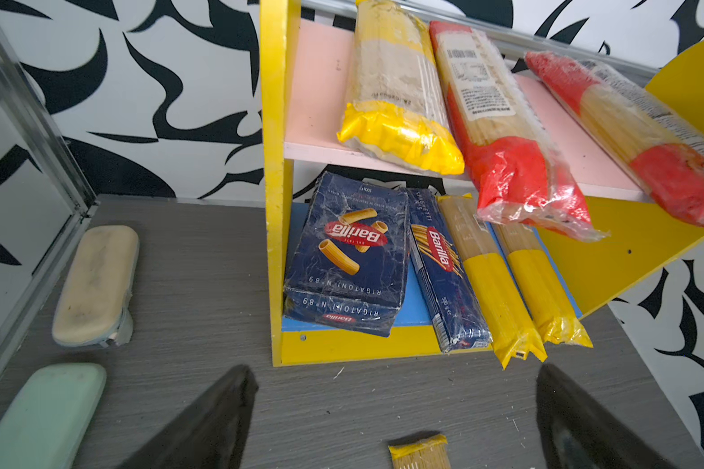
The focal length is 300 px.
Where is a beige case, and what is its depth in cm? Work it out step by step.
Location: (97, 281)
Endpoints: (91, 345), (100, 226)
Apparent size = √((100 − 91)² + (345 − 226)²) = 119 px
Physical size ≈ 17.6 cm
Depth = focal length × physical size / apparent size = 300 × 17.6 / 119 = 44.4 cm
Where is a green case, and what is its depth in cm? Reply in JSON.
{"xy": [39, 424], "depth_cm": 33.6}
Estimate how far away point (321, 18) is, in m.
0.459
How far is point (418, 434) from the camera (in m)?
0.465
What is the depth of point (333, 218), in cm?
41.9
